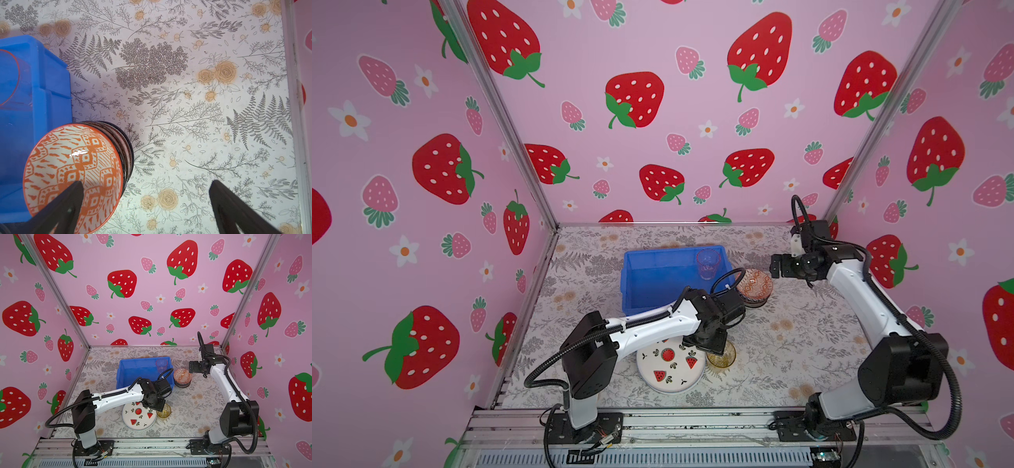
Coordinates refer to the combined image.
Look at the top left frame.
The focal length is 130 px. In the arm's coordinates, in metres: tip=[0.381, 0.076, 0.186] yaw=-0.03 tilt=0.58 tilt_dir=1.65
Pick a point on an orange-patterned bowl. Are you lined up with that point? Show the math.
Orange-patterned bowl: at (74, 167)
Going straight down, the gripper lands at: (150, 150)
Error right in the picture ≈ -0.112 m
Error up in the picture ≈ -0.013 m
Picture right, in the arm's axes = (cos(yaw), sin(yaw)) = (cos(-0.03), sin(-0.03)) = (1.000, -0.030)
Picture up, in the arm's axes = (-sin(yaw), cos(yaw)) = (0.030, 1.000)
Move = error right × picture right + error up × picture up = -0.112 × (1.000, -0.030) + (-0.013) × (0.030, 1.000) = (-0.112, -0.010) m
Goal = tip + move = (0.381, 0.076) + (-0.112, -0.010) = (0.269, 0.066) m
Distance to move = √((-0.112)² + (-0.010)²) = 0.112 m
Lined up (within 0.02 m)? 0.112 ≥ 0.02, so no
